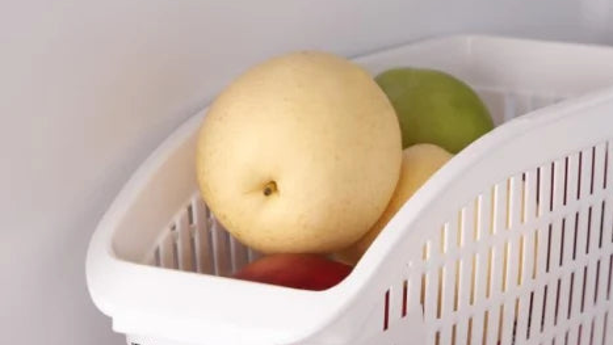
Q1. Work out how far the white plastic basket at <433, 293> is from the red fruit at <295, 270>. In inches, please. A rough figure will do.
A1. 2 inches

